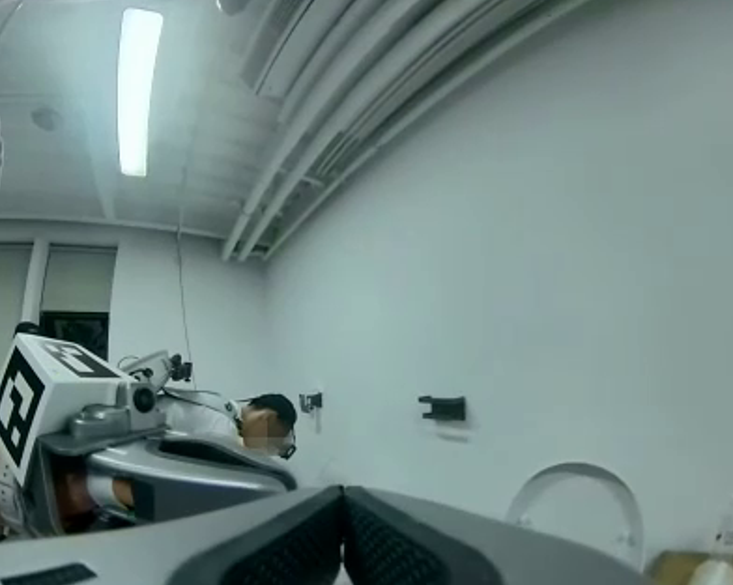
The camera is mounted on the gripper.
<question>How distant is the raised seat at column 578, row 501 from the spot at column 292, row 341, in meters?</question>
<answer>2.141 meters.</answer>
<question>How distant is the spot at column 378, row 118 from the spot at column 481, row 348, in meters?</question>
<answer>1.365 meters.</answer>
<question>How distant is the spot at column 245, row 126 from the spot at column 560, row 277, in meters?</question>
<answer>2.019 meters.</answer>
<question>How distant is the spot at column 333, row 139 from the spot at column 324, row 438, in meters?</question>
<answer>1.950 meters.</answer>
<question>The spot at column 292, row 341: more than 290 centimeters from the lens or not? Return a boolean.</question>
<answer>False</answer>
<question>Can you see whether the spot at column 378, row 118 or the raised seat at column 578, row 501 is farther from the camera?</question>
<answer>The spot at column 378, row 118.</answer>
